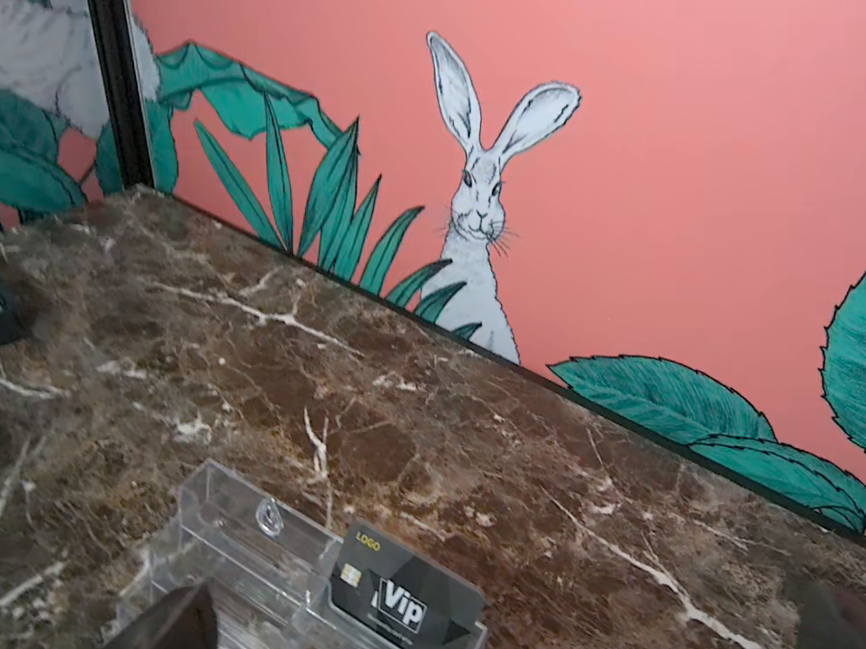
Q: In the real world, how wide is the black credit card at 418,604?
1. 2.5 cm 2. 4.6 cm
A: 2
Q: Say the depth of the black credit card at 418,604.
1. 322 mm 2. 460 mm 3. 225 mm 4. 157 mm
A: 1
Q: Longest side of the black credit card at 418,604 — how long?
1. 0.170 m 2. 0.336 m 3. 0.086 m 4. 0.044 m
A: 3
